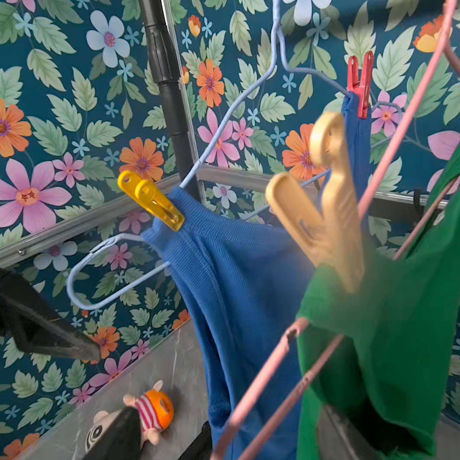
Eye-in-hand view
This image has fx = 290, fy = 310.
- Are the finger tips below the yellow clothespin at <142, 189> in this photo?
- Yes.
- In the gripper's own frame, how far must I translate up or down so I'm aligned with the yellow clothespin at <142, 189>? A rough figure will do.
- 4 centimeters up.
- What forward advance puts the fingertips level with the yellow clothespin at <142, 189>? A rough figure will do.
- 11 centimeters.
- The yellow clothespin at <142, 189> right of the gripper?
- No.
